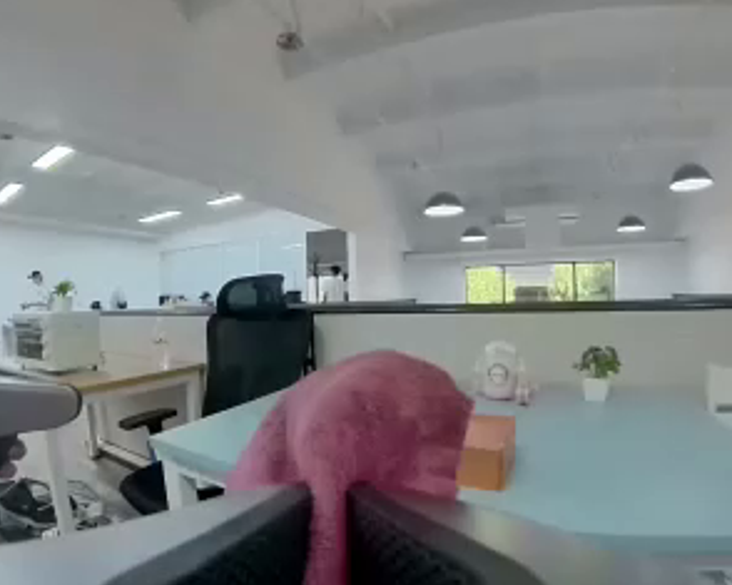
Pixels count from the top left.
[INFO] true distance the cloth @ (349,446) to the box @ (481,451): 0.50 m.
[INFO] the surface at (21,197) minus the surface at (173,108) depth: 1.35 m.
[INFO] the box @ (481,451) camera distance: 0.53 m.
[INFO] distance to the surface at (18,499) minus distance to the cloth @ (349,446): 1.13 m.
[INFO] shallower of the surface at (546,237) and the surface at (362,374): The surface at (362,374).
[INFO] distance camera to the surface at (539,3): 2.85 m.
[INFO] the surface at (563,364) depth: 1.11 m.
